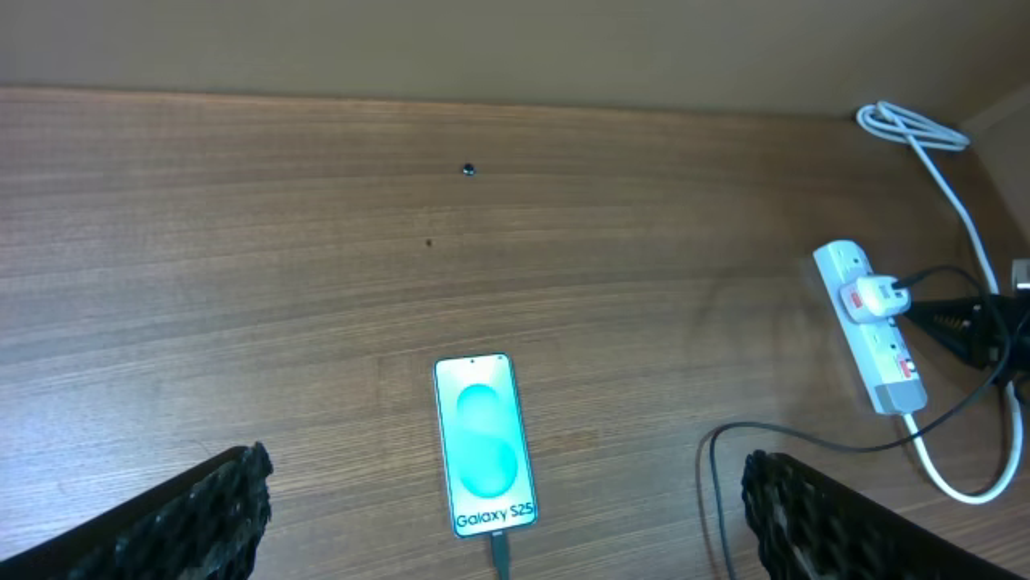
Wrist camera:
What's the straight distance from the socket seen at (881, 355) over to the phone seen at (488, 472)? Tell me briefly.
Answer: About 18.1 inches apart.
